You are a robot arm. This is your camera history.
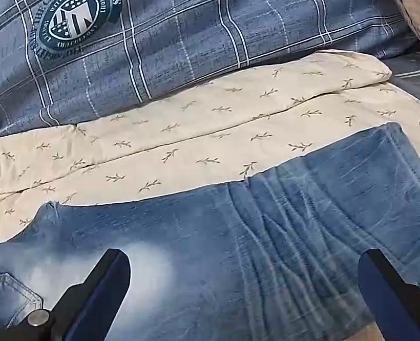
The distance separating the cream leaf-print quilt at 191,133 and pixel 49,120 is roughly 24 centimeters.
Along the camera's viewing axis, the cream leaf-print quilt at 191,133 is 40 centimeters out.
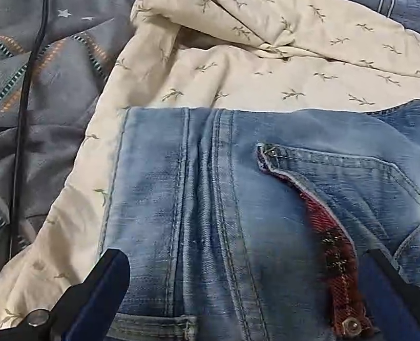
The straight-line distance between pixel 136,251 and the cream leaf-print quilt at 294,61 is 26 centimeters.
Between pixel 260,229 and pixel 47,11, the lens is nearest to pixel 260,229.
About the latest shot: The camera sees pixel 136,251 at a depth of 15 centimeters.
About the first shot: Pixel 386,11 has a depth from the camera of 48 centimeters.
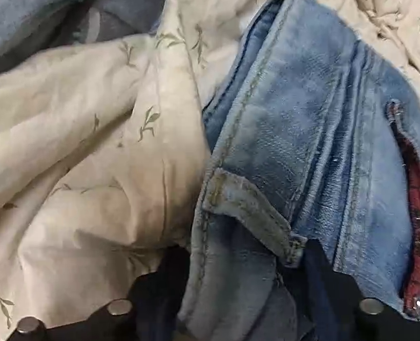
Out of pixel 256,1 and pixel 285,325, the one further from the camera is pixel 256,1.
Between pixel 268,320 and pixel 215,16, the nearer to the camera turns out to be pixel 268,320.
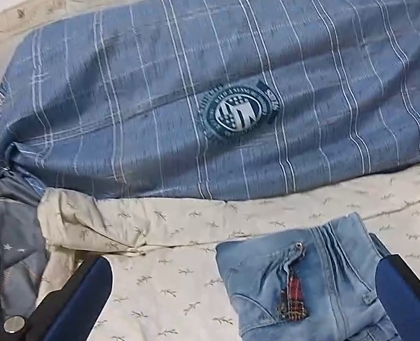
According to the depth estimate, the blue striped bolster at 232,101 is 59 centimeters from the camera.
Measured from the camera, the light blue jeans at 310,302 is 30 centimeters away.
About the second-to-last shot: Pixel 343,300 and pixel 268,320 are 3 centimeters apart.
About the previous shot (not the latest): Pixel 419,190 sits 14 centimeters from the camera.
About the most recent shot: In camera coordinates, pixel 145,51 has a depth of 59 centimeters.
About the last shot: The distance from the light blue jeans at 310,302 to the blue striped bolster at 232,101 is 40 centimeters.
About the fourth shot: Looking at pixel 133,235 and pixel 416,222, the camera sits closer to pixel 416,222.
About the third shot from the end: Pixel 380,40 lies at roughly 31 centimeters from the camera.
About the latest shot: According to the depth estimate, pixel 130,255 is 52 centimeters from the camera.
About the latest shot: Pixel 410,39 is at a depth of 57 centimeters.
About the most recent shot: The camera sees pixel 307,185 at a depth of 57 centimeters.
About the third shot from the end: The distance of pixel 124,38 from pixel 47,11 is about 9 centimeters.
